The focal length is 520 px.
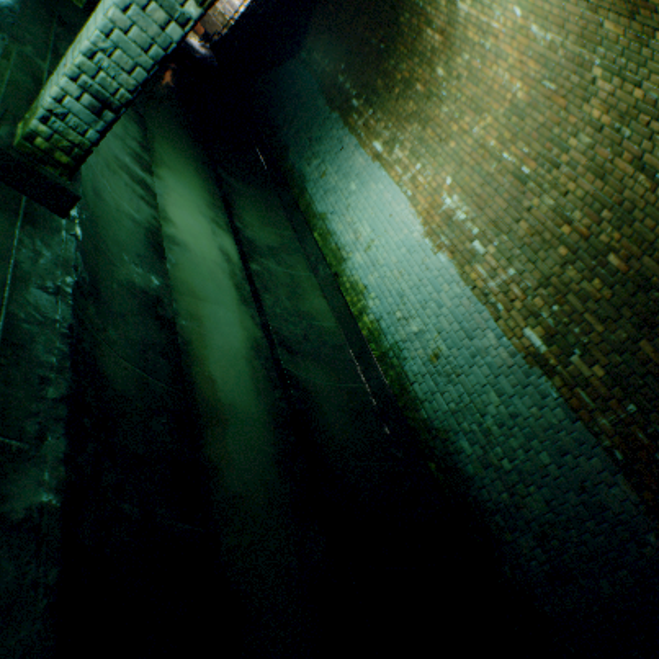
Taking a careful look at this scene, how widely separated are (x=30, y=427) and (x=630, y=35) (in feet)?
19.2

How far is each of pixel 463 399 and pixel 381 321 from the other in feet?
6.14

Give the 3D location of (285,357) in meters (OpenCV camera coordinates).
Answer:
(-0.56, 0.37, 6.53)

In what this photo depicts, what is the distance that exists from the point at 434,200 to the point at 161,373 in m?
5.29

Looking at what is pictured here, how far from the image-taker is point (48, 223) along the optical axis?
12.5ft

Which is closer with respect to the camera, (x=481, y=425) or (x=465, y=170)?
(x=481, y=425)

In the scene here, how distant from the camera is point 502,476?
561cm

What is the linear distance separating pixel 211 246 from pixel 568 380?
15.9ft

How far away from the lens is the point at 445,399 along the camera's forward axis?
21.2 feet

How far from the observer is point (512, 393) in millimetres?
5950

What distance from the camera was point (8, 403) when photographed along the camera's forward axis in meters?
2.51

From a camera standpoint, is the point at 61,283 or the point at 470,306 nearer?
the point at 61,283

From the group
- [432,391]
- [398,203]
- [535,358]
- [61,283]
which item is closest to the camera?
[61,283]

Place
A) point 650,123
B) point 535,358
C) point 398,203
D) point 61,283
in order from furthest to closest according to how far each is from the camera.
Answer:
point 398,203
point 535,358
point 650,123
point 61,283

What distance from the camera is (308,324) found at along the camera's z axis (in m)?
7.66

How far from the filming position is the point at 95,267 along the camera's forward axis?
4199 mm

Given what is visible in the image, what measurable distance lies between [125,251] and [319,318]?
137 inches

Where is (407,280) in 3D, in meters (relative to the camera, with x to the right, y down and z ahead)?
(1.12, -0.68, 7.70)

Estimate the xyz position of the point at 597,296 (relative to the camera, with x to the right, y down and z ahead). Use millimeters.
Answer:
(2816, -323, 5730)

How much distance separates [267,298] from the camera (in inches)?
291

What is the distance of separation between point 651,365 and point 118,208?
553 cm

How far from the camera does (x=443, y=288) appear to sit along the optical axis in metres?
7.21

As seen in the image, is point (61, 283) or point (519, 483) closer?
point (61, 283)
